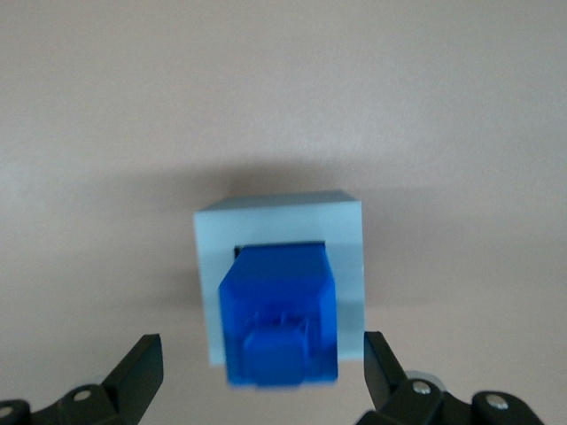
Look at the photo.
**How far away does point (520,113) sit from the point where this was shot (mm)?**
252 mm

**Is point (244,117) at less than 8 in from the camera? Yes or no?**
No

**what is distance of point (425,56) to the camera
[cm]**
24.8 cm

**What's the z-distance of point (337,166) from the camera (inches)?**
10.2 in

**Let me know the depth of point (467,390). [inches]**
11.1 in

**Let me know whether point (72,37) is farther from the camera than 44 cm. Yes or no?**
No

